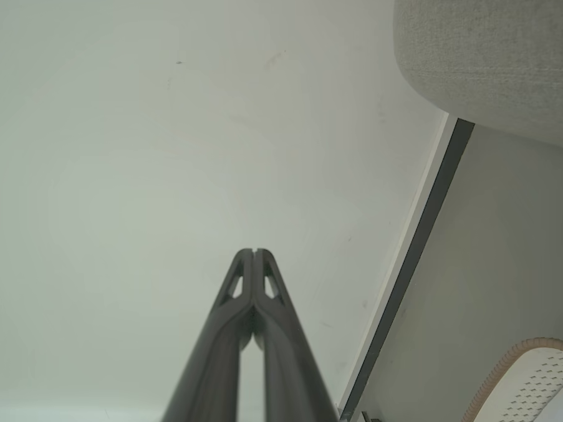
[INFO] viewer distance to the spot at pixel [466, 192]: 68 cm
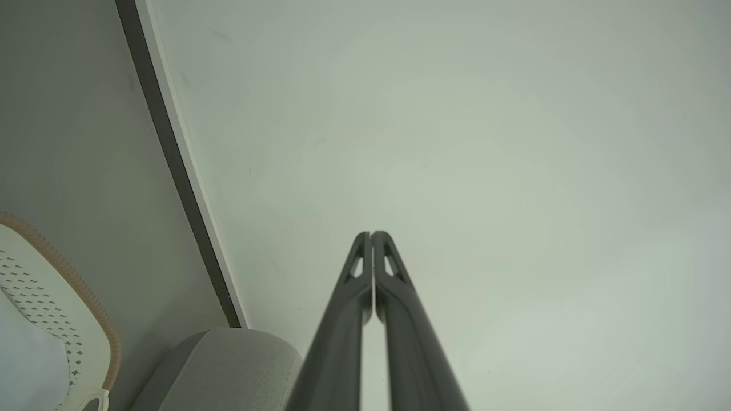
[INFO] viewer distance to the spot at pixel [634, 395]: 109 cm
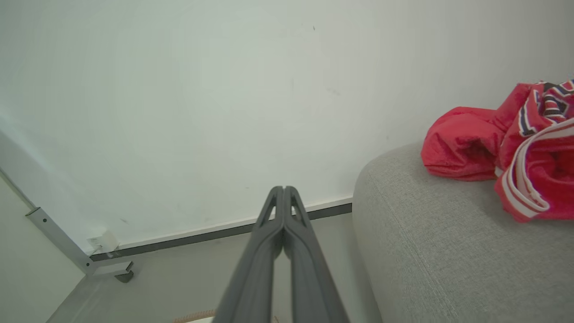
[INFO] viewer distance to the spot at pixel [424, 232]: 26 cm
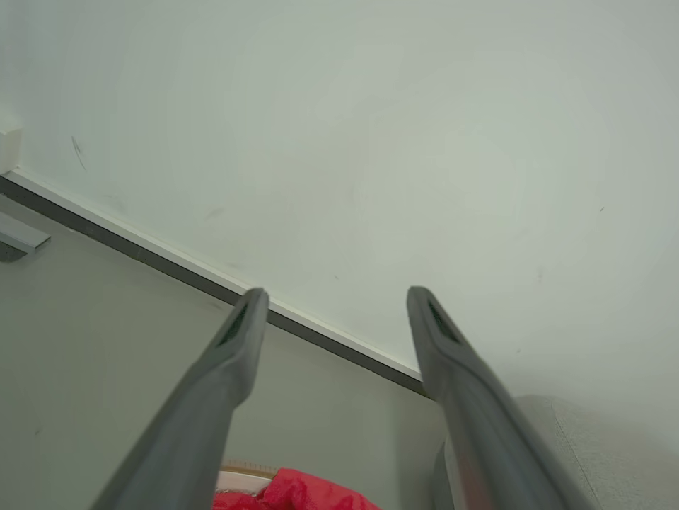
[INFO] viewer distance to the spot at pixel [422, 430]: 83 cm
